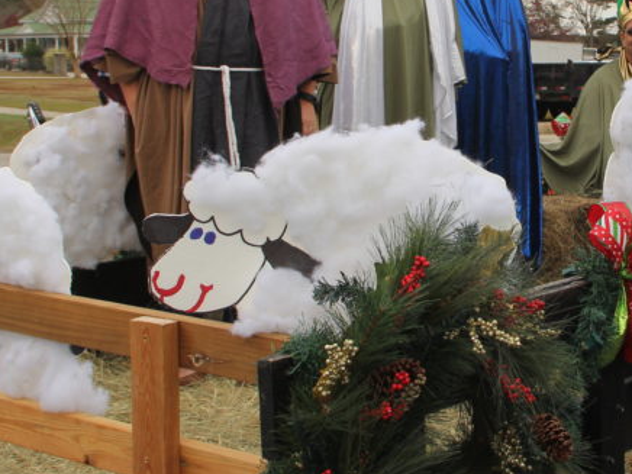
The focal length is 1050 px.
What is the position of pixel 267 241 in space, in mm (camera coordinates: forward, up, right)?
(1910, -6, -84)

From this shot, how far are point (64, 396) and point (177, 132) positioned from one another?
1.37 metres

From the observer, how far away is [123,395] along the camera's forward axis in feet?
10.4

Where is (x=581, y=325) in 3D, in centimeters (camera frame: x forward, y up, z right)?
(181, -16, 46)

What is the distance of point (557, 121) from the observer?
8528 millimetres

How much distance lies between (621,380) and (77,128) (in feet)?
6.80

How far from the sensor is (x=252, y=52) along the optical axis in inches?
131

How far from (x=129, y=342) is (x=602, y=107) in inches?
173

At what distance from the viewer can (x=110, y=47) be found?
3.34m

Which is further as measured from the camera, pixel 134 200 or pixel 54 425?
pixel 134 200

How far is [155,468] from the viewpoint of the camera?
1.89 meters

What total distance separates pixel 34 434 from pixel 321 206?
0.79 metres

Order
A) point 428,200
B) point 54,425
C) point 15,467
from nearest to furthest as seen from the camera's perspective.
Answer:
point 428,200 → point 54,425 → point 15,467

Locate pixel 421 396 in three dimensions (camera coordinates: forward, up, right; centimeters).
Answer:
(149, -22, 15)

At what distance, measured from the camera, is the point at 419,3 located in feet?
11.6

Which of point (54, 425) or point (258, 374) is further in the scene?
point (54, 425)

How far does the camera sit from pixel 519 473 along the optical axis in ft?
5.07

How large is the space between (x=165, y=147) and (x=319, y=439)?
204 cm

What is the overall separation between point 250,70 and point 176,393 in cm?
164

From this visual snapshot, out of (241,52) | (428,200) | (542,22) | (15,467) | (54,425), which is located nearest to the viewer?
(428,200)

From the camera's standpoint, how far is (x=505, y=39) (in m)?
3.98

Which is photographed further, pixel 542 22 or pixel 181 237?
pixel 542 22

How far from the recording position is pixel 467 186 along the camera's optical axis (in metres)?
1.78
